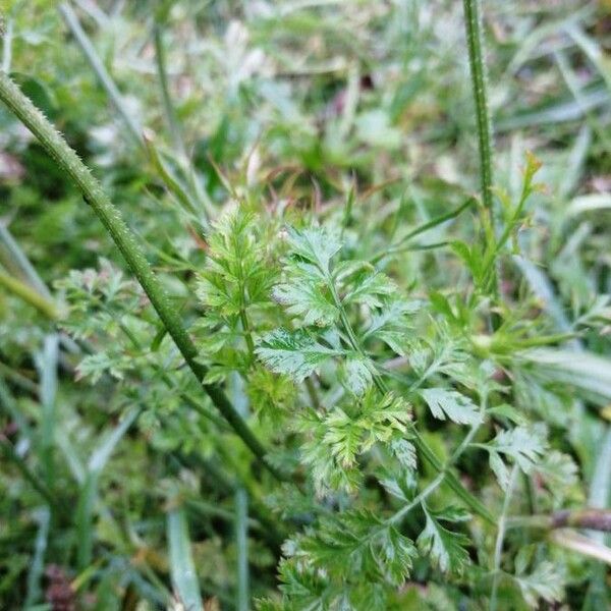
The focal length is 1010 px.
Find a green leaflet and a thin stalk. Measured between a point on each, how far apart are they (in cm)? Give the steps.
Green leaflet: at (293, 352), depth ~ 22.7 cm
Thin stalk: at (417, 435), depth ~ 24.2 cm
Offset across the image ~ 3.6 cm
Depth offset = 24.2 - 22.7 = 1.5 cm
Total distance = sqrt(offset across the image**2 + depth offset**2) = sqrt(3.6**2 + 1.5**2) = 3.9 cm
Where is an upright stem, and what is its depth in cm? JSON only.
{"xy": [166, 93], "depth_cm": 37.7}
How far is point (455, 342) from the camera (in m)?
0.251
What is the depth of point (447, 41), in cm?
46.7
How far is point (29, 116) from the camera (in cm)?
21.8
